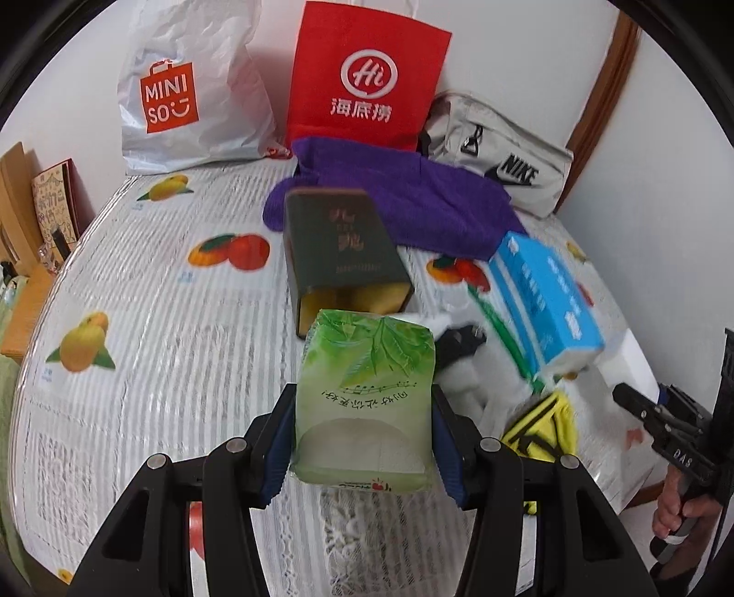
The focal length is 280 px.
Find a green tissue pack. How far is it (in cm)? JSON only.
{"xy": [363, 394], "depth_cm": 10.2}
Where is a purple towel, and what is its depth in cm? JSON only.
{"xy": [431, 206], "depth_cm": 36.4}
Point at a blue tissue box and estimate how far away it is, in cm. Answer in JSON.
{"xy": [556, 328], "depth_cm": 21.3}
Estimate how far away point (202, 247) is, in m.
0.244
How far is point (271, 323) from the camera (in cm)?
21.5
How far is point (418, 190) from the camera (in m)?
0.387
